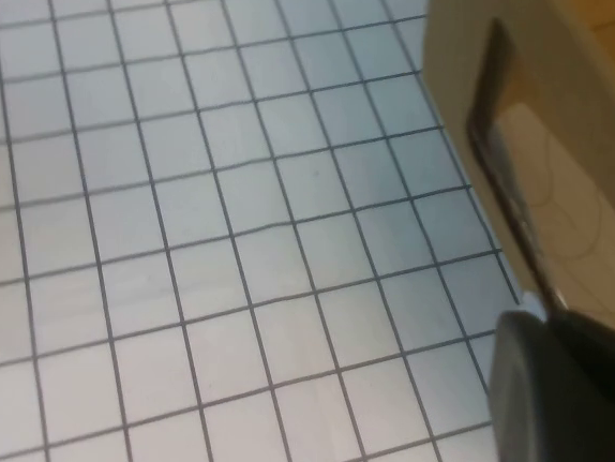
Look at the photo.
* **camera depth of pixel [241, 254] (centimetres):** 39.6
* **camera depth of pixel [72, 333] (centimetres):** 36.3
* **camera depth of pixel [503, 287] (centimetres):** 40.6
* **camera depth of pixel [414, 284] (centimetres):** 40.0
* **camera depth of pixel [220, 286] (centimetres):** 38.5
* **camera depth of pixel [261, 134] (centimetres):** 43.6
